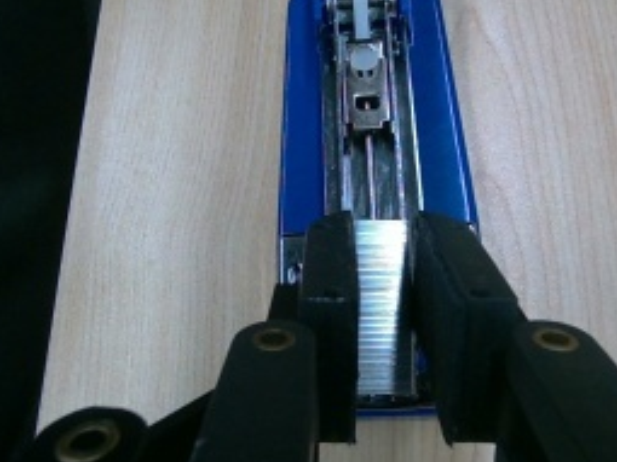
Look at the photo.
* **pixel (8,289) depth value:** 20 cm
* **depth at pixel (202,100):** 18 cm
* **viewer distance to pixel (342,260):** 9 cm
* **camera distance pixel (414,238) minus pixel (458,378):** 3 cm
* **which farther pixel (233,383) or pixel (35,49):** Pixel (35,49)
